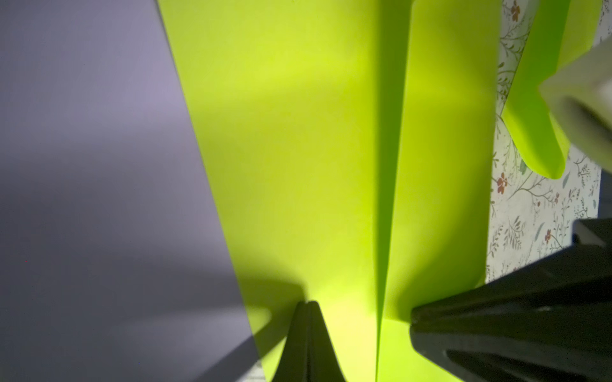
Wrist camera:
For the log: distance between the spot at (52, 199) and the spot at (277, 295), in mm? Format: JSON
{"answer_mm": 74}
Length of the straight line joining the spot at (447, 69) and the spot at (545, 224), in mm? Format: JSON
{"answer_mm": 283}
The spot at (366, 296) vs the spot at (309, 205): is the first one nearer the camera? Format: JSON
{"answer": false}
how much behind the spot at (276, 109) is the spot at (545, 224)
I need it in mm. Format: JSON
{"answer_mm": 180}
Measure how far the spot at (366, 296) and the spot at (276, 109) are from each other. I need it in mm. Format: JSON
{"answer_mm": 96}
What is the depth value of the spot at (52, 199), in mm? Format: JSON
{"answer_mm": 55}
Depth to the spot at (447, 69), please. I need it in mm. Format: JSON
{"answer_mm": 101}
